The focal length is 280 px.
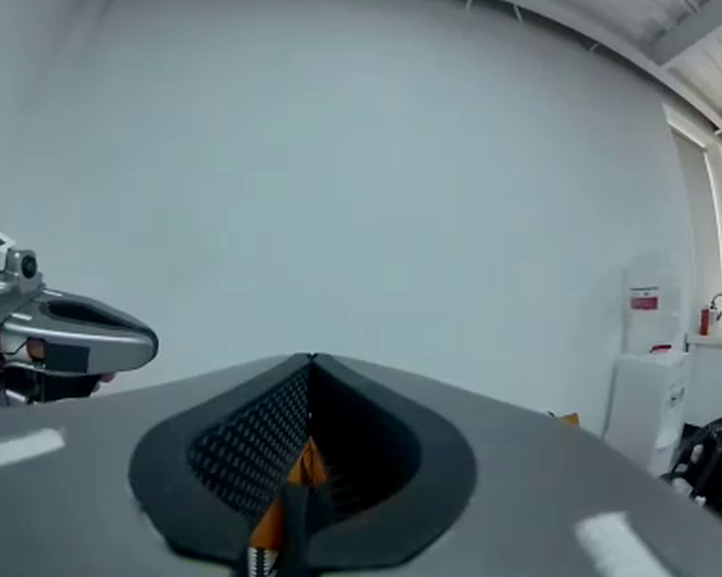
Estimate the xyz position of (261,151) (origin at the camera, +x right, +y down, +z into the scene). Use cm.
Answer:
(-36.9, -50.4, 93.2)

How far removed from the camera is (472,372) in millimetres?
1109

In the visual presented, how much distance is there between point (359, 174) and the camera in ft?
3.31

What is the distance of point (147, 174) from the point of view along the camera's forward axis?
33.24 inches

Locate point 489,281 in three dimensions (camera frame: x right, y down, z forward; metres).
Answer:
(0.509, -0.014, 1.120)

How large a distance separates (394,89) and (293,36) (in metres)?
0.54

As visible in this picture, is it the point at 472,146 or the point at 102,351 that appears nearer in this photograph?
the point at 102,351

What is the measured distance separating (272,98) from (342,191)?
0.49 m

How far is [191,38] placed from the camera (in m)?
0.84

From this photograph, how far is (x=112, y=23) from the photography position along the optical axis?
727mm

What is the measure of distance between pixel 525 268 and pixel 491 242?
20.0cm

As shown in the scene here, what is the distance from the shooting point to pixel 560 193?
1.21 meters

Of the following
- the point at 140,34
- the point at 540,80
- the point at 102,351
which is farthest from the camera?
the point at 540,80

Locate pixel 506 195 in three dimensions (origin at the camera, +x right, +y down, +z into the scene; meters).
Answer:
(0.637, -0.376, 1.141)

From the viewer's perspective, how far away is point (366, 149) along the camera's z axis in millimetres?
1013

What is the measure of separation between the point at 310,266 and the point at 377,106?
718 millimetres

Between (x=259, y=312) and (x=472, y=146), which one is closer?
(x=259, y=312)

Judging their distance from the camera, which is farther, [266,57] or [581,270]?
[581,270]

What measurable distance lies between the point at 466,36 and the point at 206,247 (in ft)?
5.40

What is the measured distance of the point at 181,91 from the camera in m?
0.85

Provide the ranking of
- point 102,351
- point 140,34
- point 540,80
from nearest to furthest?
point 102,351
point 140,34
point 540,80

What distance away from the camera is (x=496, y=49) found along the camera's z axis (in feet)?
3.79

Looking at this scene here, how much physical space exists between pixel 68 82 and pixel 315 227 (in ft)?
4.89
